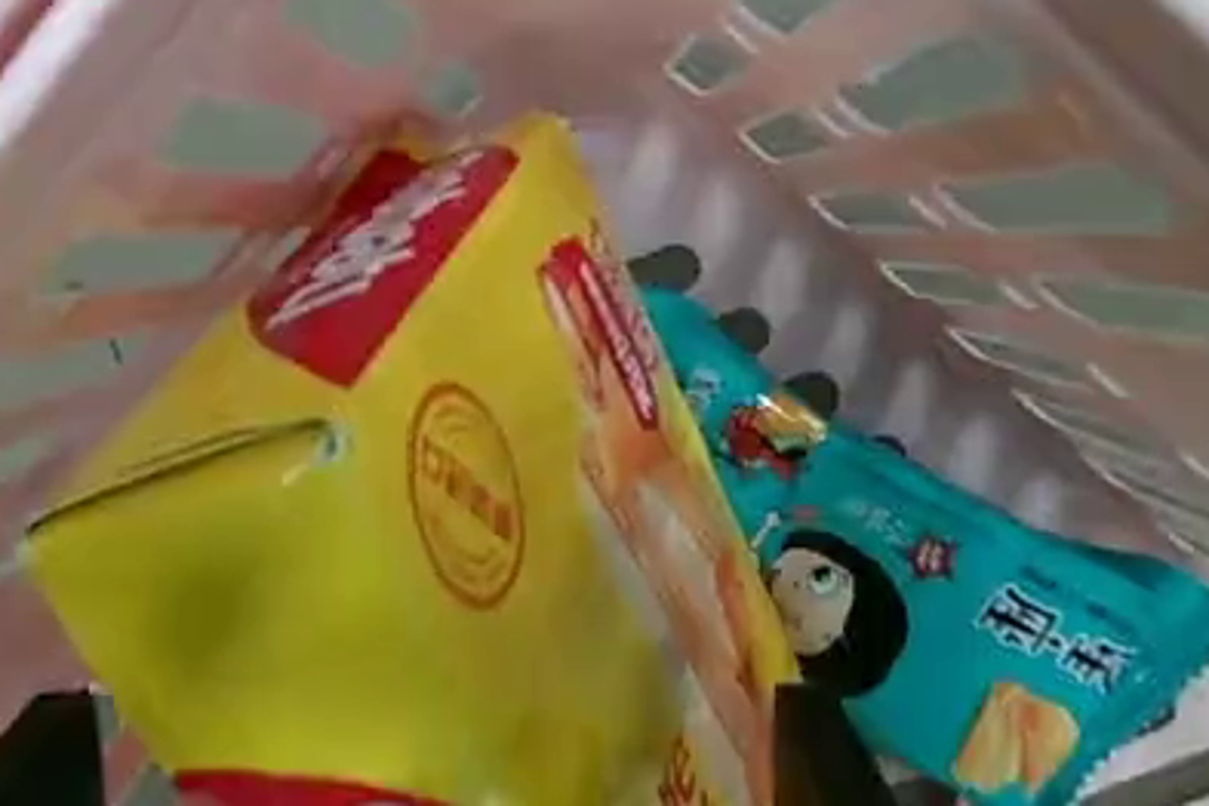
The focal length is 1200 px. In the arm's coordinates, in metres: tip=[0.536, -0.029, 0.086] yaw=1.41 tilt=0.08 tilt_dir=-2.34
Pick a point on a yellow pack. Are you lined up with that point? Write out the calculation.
Yellow pack: at (401, 576)
Going straight down, the gripper lands at: (446, 699)
Error right in the image ≈ 0.003 m
Error up in the image ≈ 0.033 m
Image right, in the arm's axes = (cos(yaw), sin(yaw)) = (cos(1.41), sin(1.41)) = (0.160, 0.987)
Image up, in the arm's axes = (-sin(yaw), cos(yaw)) = (-0.987, 0.160)
Move = error right * image right + error up * image up = 0.003 * (0.160, 0.987) + 0.033 * (-0.987, 0.160) = (-0.032, 0.008) m
Goal = tip + move = (0.536, -0.029) + (-0.032, 0.008) = (0.504, -0.021) m
Length of the move = sqrt((-0.032)^2 + 0.008^2) = 0.033 m
Lined up (within 0.02 m)? 0.033 >= 0.02, so no
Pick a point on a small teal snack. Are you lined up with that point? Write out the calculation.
Small teal snack: at (995, 653)
Going straight down, the gripper lands at: (446, 699)
Error right in the image ≈ 0.085 m
Error up in the image ≈ -0.011 m (measured in the arm's xy plane; from this camera angle, the point appears above the landing spot)
Image right, in the arm's axes = (cos(yaw), sin(yaw)) = (cos(1.41), sin(1.41)) = (0.160, 0.987)
Image up, in the arm's axes = (-sin(yaw), cos(yaw)) = (-0.987, 0.160)
Move = error right * image right + error up * image up = 0.085 * (0.160, 0.987) + (-0.011) * (-0.987, 0.160) = (0.024, 0.082) m
Goal = tip + move = (0.536, -0.029) + (0.024, 0.082) = (0.560, 0.053) m
Length of the move = sqrt(0.024^2 + 0.082^2) = 0.085 m
Lined up (within 0.02 m)? 0.085 >= 0.02, so no
